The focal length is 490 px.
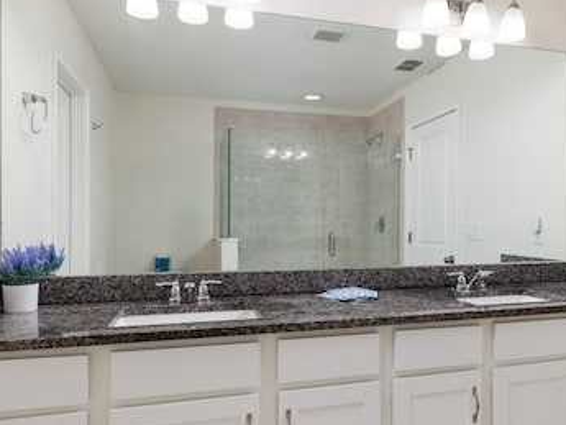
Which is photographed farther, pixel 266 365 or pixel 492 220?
pixel 492 220

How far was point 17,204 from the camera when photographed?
189 cm

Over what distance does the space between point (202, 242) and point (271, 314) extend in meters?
0.56

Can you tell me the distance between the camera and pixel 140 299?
6.45 ft

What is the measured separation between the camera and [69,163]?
1990mm

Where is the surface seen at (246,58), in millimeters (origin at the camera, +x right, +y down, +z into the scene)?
(-139, -635, 2101)

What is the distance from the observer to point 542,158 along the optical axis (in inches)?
91.6

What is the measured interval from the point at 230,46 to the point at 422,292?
130 centimetres

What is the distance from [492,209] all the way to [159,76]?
1611 mm

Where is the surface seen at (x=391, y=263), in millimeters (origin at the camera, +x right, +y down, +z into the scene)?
(490, 229, 2165)

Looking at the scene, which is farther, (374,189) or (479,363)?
(374,189)

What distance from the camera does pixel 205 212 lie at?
80.8 inches

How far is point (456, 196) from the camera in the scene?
2.27m

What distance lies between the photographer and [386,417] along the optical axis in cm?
154

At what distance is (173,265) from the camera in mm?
2014

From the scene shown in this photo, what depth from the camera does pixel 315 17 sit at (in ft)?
6.88

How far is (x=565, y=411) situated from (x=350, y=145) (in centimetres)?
135

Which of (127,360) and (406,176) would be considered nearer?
(127,360)

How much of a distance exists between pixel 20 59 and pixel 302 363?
146 centimetres

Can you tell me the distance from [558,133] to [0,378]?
8.00 ft

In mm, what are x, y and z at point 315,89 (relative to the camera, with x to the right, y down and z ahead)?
(151, -531, 2159)
